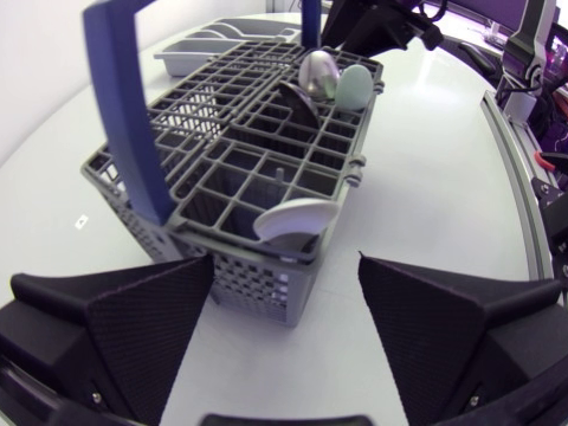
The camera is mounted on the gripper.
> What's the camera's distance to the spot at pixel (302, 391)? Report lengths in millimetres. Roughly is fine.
163 millimeters.
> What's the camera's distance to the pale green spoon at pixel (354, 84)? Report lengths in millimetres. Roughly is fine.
138 millimeters.
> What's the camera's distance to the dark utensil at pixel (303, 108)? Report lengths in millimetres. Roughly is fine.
129 millimeters.
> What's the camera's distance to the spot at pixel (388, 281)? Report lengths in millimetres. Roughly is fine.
83 millimeters.
